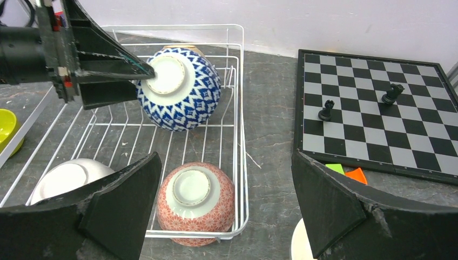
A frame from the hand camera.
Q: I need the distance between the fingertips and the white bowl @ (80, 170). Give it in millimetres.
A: 254 mm
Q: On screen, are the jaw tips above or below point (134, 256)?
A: above
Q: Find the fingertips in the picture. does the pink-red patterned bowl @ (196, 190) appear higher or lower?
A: lower
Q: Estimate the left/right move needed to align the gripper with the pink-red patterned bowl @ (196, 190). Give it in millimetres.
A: left: 37 mm
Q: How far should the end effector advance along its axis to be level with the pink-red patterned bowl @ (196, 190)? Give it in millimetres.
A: 43 mm
